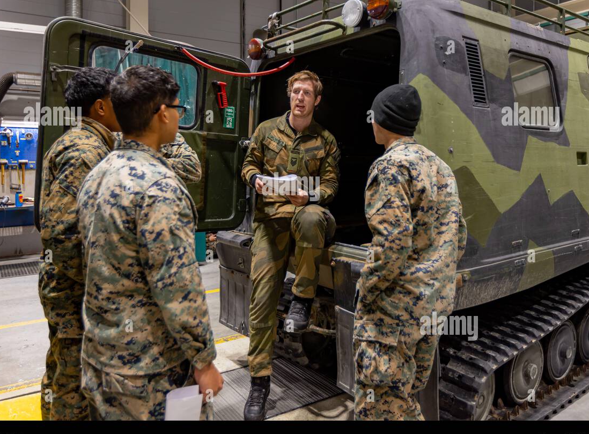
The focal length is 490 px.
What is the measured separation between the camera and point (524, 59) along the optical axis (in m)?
3.61

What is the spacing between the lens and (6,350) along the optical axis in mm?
5030

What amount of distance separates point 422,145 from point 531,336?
174cm

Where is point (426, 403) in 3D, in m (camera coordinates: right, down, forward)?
(0.80, 1.13, 2.99)

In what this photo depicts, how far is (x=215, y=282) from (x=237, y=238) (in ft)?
13.4

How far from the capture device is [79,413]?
2752 mm

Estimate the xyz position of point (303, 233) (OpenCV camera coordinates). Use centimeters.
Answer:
(6, 11, 327)

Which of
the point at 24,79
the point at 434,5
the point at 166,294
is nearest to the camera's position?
the point at 166,294

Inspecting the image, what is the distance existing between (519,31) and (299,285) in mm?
2404

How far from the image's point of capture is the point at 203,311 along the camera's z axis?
71.8 inches

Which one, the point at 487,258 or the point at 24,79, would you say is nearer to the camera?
the point at 487,258

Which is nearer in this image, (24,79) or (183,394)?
(183,394)

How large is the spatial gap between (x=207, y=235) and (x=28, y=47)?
5165mm

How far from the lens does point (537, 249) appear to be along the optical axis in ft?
11.6

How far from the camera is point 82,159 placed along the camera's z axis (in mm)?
2590

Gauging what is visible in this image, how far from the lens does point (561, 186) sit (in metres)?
3.71

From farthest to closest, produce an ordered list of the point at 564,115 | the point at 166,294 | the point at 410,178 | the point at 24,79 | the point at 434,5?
the point at 24,79 > the point at 564,115 > the point at 434,5 > the point at 410,178 > the point at 166,294

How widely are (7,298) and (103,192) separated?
6262mm

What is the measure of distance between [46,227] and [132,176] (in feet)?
3.77

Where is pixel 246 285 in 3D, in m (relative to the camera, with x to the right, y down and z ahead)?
(-0.40, 0.57, 4.08)

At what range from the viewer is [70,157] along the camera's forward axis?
2.59m

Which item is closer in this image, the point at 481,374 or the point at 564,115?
the point at 481,374

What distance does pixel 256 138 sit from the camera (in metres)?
3.77
